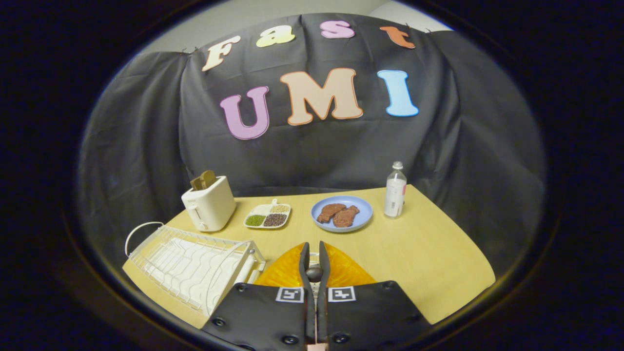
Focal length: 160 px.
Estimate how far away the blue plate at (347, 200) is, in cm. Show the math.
True span ≈ 20.2 cm
Edges: (311, 214), (372, 214)
Apparent span = 372 - 311 = 61 px
Distance from the camera = focal length × true span / apparent span = 160 × 20.2 / 61 = 53.0 cm
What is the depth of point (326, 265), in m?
0.100
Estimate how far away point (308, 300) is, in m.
0.061
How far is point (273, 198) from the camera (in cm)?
69.5
